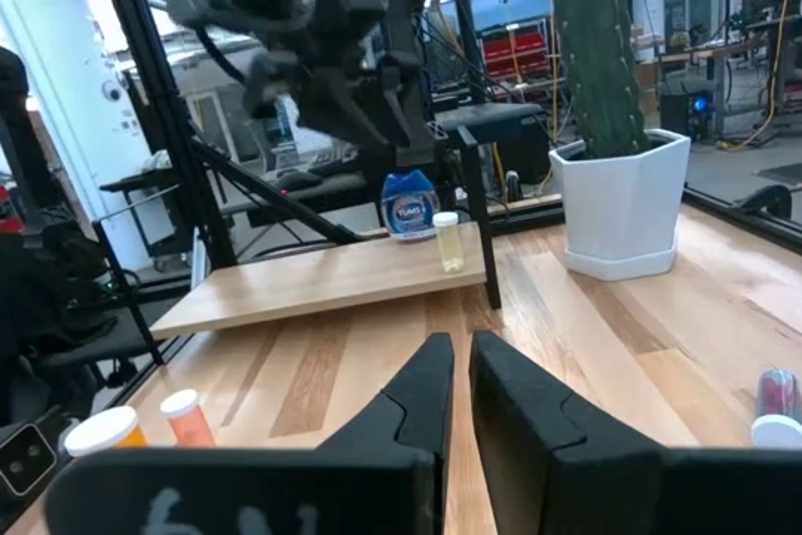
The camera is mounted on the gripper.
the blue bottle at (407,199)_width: 0.082m.
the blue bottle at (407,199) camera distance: 0.694m.
